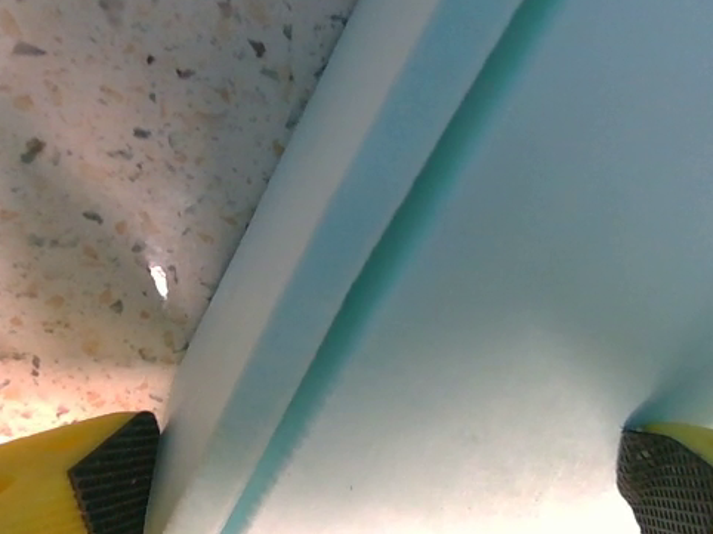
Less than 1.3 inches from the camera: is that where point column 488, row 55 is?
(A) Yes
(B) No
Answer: B
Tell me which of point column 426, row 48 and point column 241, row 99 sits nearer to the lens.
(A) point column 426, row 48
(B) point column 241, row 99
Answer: A
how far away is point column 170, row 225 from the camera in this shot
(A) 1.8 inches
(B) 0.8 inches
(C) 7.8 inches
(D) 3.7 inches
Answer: D
